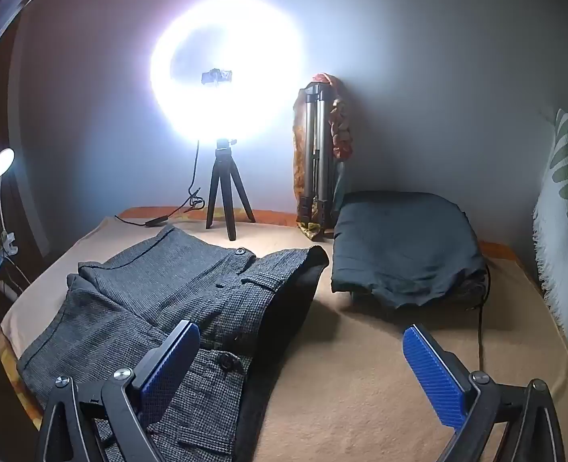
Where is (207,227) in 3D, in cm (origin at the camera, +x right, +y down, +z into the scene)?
(-17.1, -0.9, 52.4)

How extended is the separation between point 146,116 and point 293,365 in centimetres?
70.0

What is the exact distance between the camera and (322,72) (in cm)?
41.7

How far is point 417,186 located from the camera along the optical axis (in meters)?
0.468

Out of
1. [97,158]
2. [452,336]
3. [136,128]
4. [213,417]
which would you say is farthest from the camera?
[97,158]

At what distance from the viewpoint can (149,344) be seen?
9.20 inches

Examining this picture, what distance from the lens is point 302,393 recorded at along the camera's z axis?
0.209 m

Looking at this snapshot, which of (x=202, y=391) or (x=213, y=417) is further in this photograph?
(x=202, y=391)

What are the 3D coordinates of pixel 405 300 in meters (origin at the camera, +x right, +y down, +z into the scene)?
(0.150, 0.085, 0.267)

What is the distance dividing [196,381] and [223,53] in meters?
0.595

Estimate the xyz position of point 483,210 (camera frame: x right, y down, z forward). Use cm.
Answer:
(46.6, -5.9, 43.3)

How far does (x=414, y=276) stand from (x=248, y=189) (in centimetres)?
42.6

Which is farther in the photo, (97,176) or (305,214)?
(97,176)

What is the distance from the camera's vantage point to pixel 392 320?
0.934ft

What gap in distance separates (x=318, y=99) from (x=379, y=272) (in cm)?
32.6

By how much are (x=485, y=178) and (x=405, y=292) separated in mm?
379

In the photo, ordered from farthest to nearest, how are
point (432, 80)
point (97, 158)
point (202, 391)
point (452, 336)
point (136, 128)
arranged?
point (97, 158) → point (136, 128) → point (432, 80) → point (452, 336) → point (202, 391)

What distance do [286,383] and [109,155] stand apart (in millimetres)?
858

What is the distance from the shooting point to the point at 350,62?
0.392 meters

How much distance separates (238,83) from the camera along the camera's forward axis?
0.456 metres

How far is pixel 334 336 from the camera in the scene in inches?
10.72

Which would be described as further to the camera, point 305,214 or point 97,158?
point 97,158

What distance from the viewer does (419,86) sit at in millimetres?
374
